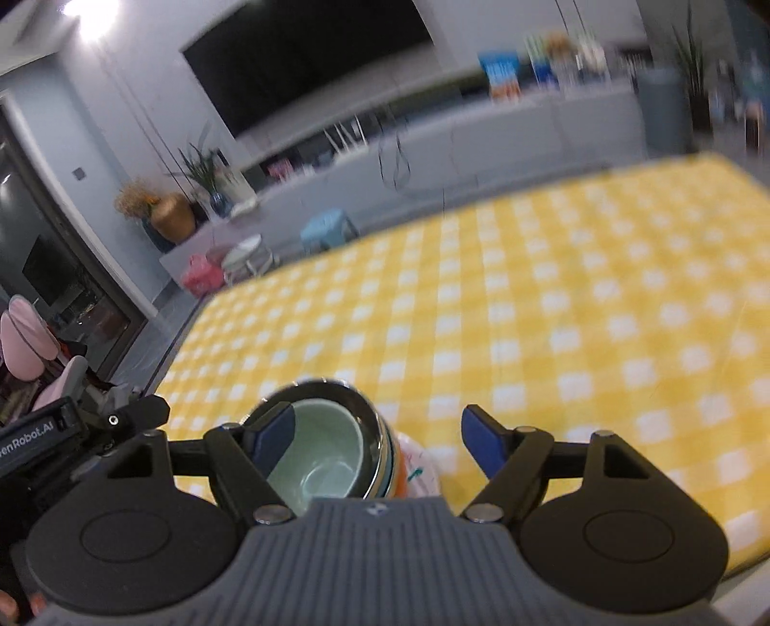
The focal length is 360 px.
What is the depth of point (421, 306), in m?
0.444
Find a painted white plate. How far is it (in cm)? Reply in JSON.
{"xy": [417, 466], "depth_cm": 27.5}
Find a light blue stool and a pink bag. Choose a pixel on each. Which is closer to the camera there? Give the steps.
Light blue stool: at (327, 226), depth ≈ 147.4 cm
Pink bag: at (202, 279), depth ≈ 192.1 cm
Compare the depths: 147.4 < 192.1
Closer: light blue stool
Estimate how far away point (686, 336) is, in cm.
24.6
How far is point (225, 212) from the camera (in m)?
1.938
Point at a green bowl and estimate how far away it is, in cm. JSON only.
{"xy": [321, 453], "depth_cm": 23.7}
